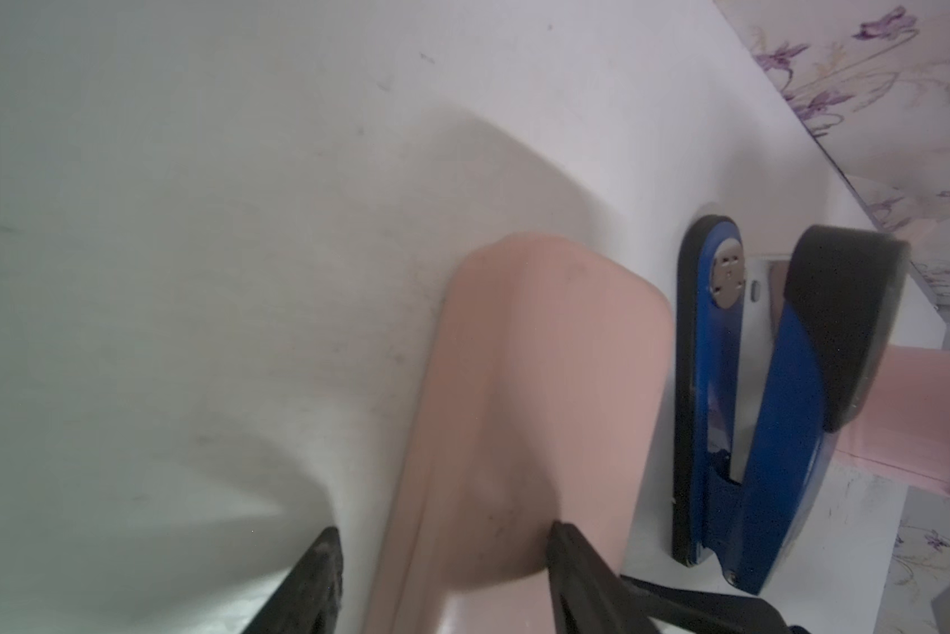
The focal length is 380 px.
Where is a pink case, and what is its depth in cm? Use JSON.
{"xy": [552, 355], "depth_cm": 9.0}
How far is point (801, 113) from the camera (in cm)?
23.8
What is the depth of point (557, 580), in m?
0.091
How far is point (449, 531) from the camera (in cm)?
8.4
